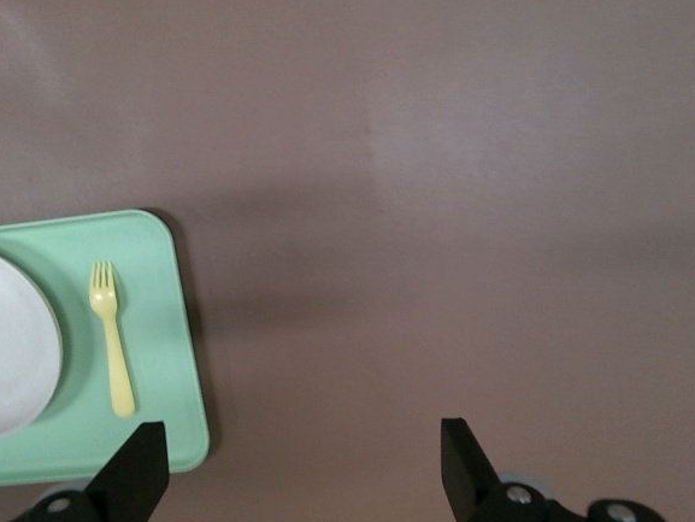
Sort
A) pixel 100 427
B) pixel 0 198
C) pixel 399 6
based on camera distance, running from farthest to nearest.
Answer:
pixel 100 427 > pixel 0 198 > pixel 399 6

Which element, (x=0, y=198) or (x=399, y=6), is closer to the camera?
(x=399, y=6)

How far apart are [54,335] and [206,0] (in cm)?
34.3

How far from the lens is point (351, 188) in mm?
419

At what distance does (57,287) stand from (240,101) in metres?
0.252

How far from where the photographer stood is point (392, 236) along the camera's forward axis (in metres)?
0.426

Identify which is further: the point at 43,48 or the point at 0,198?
the point at 0,198

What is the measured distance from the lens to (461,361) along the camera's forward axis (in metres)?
0.446

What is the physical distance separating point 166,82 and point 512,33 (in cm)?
30.1

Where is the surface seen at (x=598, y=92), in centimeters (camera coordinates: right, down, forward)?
(21.3, -14.3, 39.7)

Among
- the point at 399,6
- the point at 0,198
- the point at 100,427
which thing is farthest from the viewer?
the point at 100,427

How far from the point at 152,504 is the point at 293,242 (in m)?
0.308

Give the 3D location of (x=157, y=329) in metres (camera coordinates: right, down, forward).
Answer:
(-0.184, 0.066, 0.445)

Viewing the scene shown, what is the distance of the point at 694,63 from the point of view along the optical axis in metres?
0.391

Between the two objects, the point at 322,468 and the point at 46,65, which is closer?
the point at 46,65

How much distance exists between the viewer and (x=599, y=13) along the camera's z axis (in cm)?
38.6

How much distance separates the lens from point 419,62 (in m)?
0.397

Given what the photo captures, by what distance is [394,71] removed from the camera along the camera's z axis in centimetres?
39.9

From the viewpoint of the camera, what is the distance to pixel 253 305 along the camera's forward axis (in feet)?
1.450

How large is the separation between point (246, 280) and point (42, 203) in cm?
20.6

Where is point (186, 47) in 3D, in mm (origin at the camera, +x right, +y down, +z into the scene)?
(-141, -186, 400)

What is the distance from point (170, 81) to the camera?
405 millimetres

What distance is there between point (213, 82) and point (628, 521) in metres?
0.413
